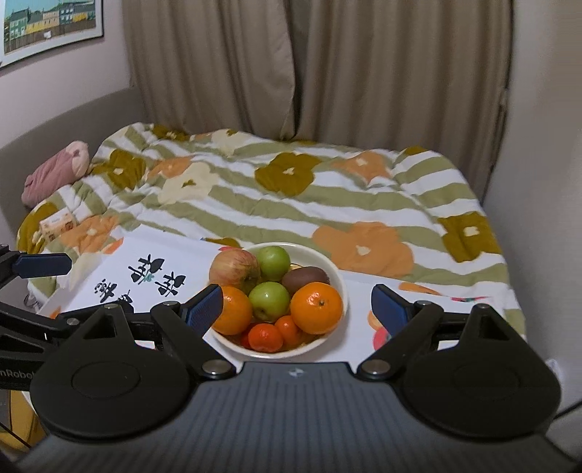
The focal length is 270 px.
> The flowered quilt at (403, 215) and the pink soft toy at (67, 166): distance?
~133.2 cm
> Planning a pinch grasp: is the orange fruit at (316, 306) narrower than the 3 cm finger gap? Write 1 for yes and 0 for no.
0
